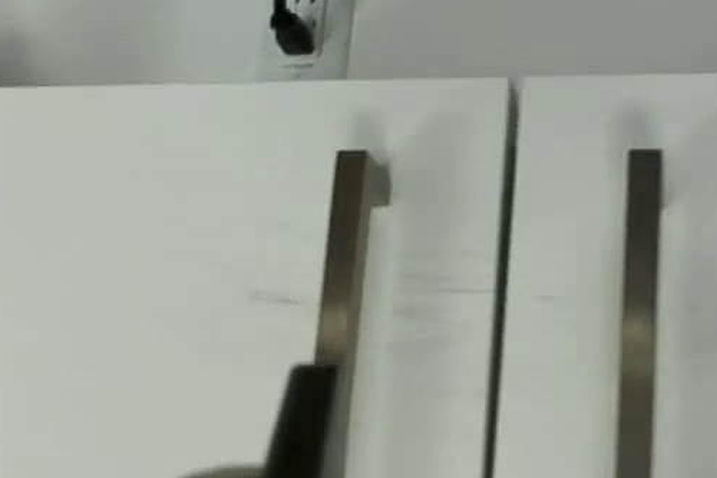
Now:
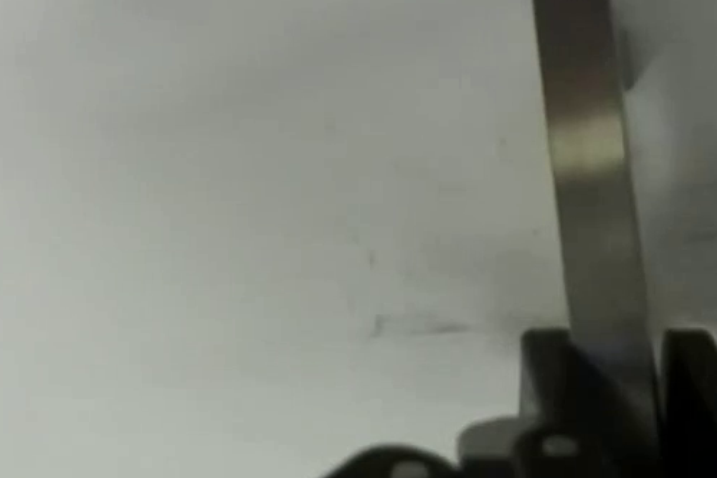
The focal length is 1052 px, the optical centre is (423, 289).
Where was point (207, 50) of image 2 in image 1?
[205, 159]
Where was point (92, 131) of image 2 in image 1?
[142, 187]
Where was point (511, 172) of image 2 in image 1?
[330, 237]
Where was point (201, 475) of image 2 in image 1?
[156, 357]
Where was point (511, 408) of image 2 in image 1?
[306, 343]
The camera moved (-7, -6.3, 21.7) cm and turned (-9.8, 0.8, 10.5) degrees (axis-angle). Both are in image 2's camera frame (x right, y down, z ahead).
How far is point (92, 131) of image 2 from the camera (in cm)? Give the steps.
Match in image 1: (142, 187)
Lens distortion: small
Without the rotation = (142, 187) rotated by (9.8, -0.8, -10.5) degrees = (87, 58)
Shift in y = 58 - 131 = -73 px
Pixels from centre = 58 - 289 = -231 px
Depth = (focal length * move down - pixels from centre * move ahead) / shift = (1052 * (-6.3) - (-231) * 21.7) / (-73) = (-6627.6 - (-5012.7)) / (-73) = -1614.9 / (-73) = 22.1 cm
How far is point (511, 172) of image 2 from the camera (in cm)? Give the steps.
Match in image 1: (330, 237)
Lens distortion: small
Without the rotation = (330, 237) rotated by (9.8, -0.8, -10.5) degrees = (288, 74)
Shift in x = 288 - 511 = -223 px
Pixels from centre = 288 - 423 = -135 px
Depth = (focal length * move right - pixels from centre * move ahead) / shift = (1052 * (-7) - (-135) * 21.7) / (-223) = (-7364 - (-2929.5)) / (-223) = -4434.5 / (-223) = 19.9 cm
